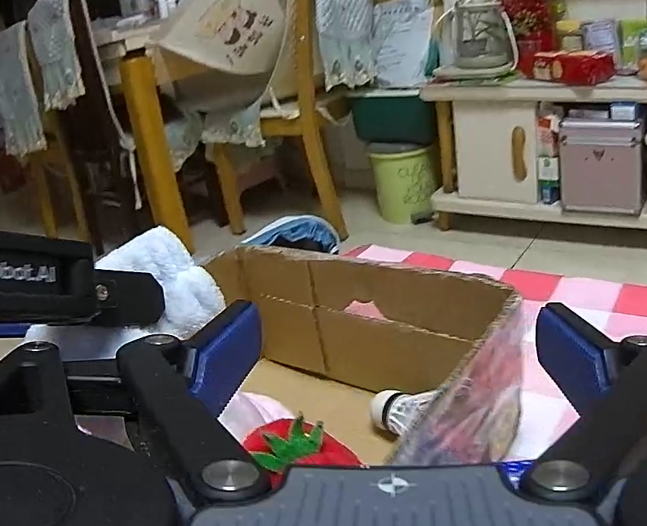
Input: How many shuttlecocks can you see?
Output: I can see one shuttlecock.
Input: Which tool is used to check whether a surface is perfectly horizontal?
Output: A spirit level
Input: What is the distance between the camera and the red strawberry plush @ (294, 446)?
Output: 0.7 feet.
Input: Estimate the real-world distance between the box @ (370, 310) and the red strawberry plush @ (294, 446).
Output: 0.5 feet.
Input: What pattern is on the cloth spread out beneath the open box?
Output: Red, pink and white checks
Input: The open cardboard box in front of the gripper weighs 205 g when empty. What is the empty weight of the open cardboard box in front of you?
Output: 205 g
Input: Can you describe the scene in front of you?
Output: My gripper is over an open container holding a few small items, with a white fluffy cloth beside it. Behind it are wooden furniture with cloths draped over it, a green bin on a tiled floor, and a low cabinet with various household items on and in it.
